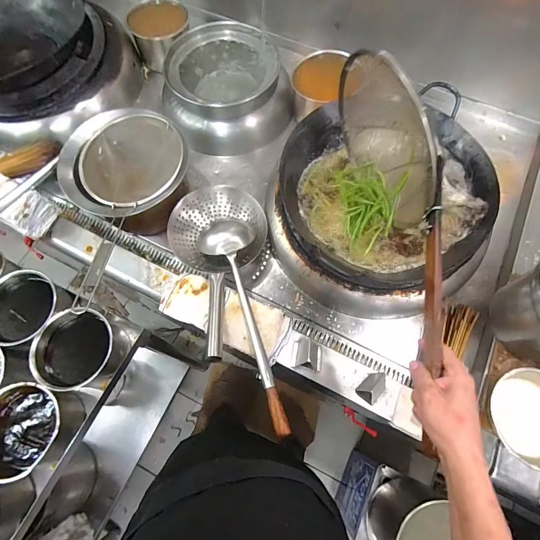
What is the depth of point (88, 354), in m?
0.602
